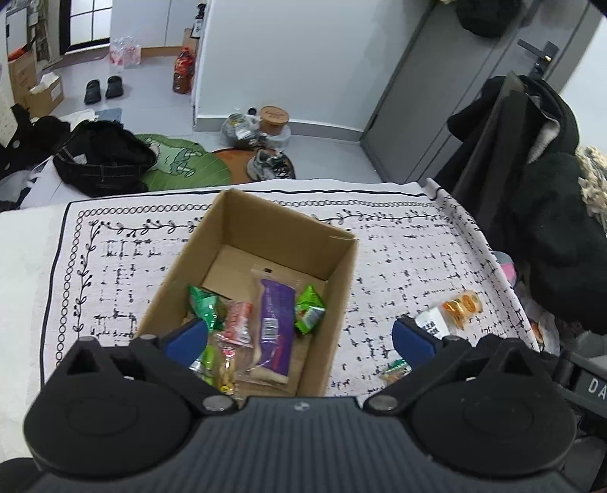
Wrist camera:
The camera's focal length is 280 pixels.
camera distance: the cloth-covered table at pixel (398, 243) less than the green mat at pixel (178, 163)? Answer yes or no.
Yes
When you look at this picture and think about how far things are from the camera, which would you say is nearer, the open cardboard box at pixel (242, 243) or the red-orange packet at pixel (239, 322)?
The red-orange packet
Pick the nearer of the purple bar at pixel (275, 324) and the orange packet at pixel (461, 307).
The purple bar
